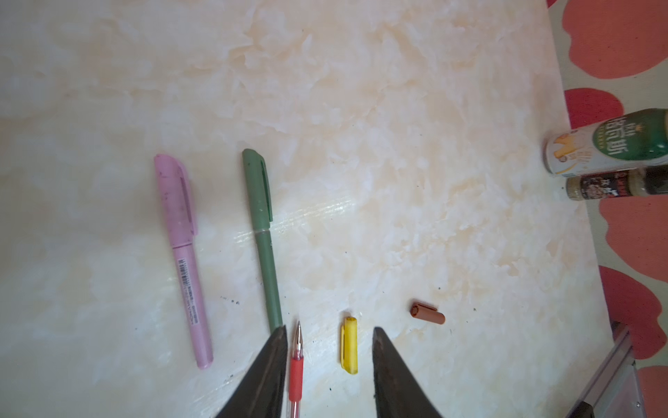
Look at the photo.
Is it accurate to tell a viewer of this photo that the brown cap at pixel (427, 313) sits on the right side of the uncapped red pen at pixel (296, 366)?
yes

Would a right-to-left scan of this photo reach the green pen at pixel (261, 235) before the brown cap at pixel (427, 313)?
no

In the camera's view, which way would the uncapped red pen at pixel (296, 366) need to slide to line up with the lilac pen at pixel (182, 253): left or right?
left

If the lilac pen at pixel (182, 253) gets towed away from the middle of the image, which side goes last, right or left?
right

